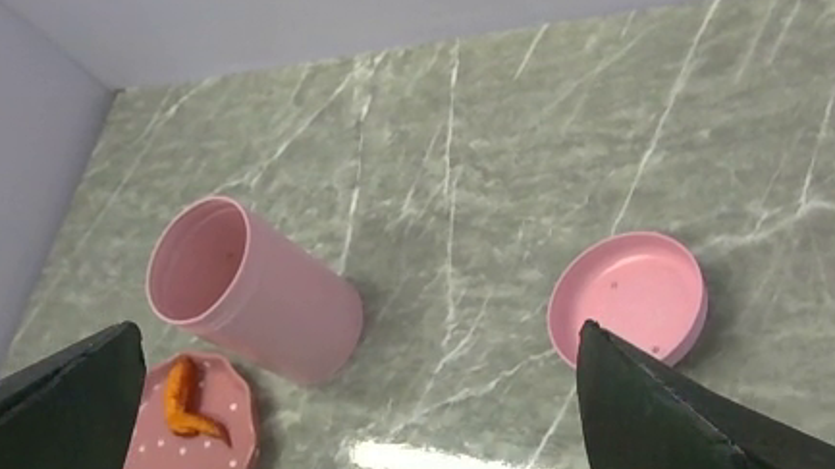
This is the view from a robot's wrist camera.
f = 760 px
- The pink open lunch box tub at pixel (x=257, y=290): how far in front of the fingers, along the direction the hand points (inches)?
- 9.9 inches.
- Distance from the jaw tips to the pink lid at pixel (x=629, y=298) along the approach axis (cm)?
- 24.1 centimetres.
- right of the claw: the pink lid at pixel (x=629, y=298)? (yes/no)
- Yes.
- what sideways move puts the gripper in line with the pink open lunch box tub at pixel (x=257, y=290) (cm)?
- Left 8.9 centimetres.
